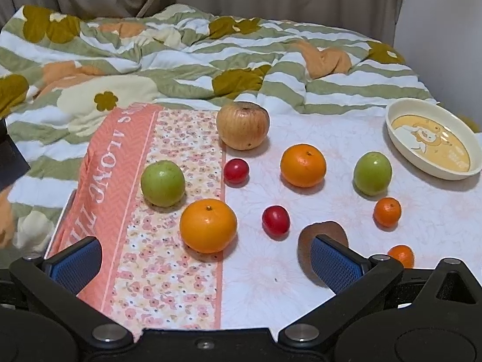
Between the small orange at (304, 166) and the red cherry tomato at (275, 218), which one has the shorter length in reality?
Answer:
the red cherry tomato
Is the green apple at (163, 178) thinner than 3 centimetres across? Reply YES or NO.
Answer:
NO
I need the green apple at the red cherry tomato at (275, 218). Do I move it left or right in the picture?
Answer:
right
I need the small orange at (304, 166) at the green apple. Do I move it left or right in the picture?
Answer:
left
